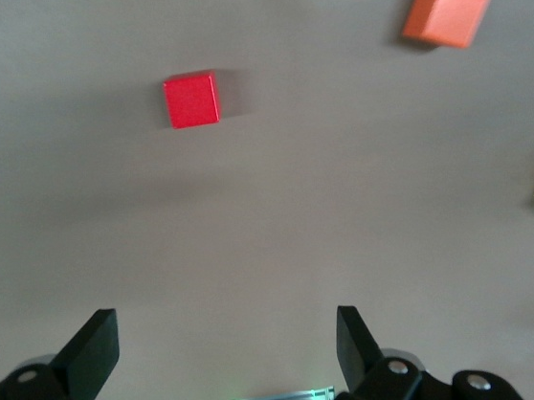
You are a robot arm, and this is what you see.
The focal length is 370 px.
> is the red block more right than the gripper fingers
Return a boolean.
False
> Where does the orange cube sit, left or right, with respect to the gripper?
right
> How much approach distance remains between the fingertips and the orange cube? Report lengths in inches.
8
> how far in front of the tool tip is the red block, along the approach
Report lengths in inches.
9
